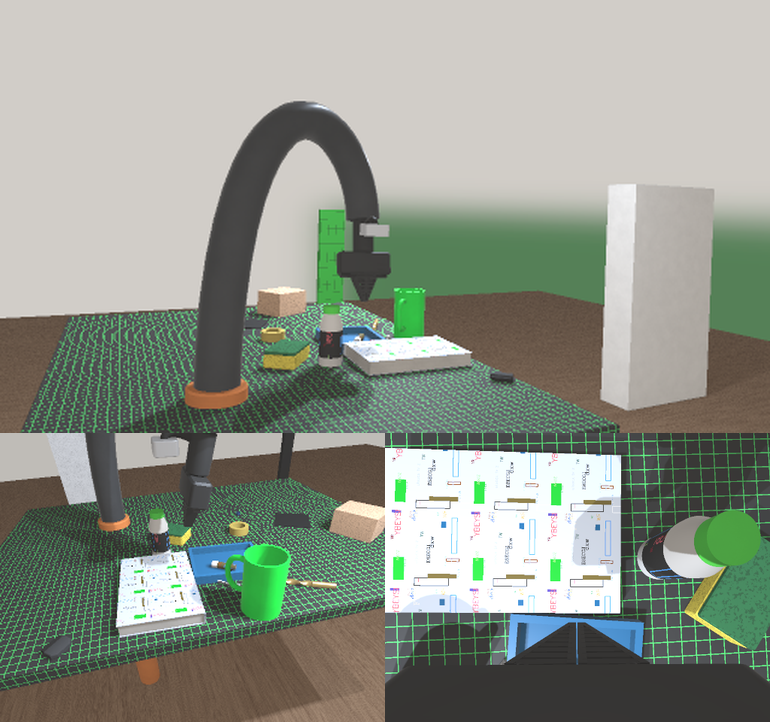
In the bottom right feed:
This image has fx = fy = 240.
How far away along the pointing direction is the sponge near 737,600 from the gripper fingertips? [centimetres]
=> It's 7.8 cm.
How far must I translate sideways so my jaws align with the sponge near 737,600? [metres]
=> Approximately 0.140 m right.
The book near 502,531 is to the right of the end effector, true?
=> no
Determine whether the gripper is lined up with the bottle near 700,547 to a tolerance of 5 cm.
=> no
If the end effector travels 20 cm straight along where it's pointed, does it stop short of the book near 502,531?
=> no
